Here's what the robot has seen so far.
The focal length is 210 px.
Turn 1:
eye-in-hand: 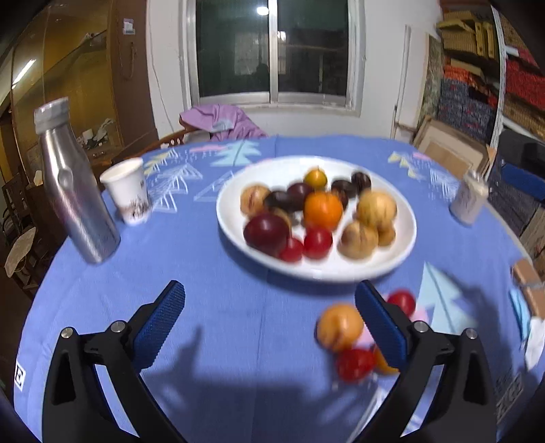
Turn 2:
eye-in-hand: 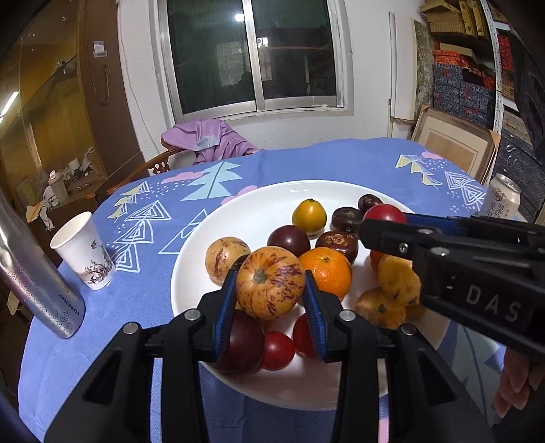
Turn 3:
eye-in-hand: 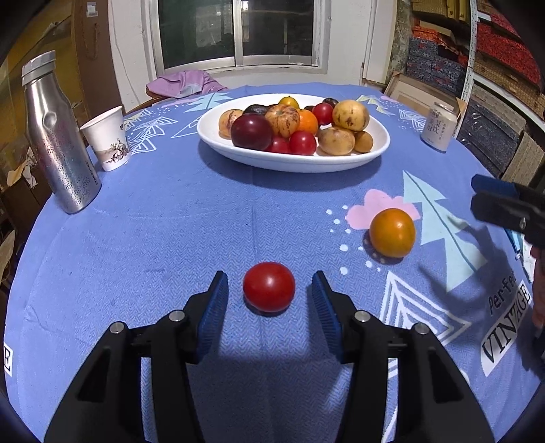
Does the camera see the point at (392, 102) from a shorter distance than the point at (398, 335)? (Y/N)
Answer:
N
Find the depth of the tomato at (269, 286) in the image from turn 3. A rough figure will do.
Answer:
roughly 11cm
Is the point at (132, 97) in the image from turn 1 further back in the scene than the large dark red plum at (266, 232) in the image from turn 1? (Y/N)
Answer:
Y
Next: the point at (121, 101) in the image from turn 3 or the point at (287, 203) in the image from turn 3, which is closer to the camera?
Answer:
the point at (287, 203) in the image from turn 3
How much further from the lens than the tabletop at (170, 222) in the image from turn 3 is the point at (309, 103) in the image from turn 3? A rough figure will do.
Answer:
roughly 16cm
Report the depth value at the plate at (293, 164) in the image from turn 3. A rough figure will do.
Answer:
roughly 18cm
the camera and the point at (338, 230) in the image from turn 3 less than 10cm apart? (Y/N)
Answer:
N
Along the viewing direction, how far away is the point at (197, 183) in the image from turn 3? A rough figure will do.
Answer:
roughly 21cm
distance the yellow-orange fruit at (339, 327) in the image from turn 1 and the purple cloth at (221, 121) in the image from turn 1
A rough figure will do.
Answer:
roughly 105cm
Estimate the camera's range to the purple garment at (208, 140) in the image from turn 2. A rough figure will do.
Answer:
roughly 89cm
